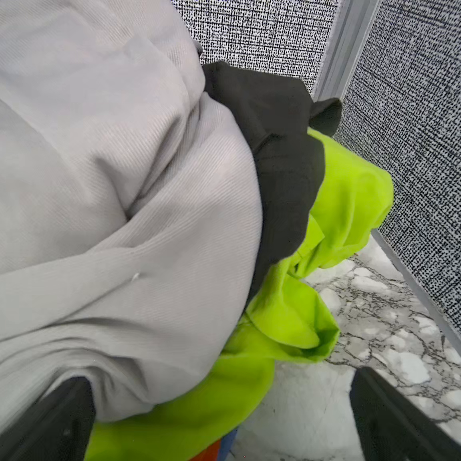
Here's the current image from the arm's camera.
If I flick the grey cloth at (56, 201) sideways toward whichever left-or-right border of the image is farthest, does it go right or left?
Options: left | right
right

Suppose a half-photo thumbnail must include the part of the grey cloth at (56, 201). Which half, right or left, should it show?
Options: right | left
left

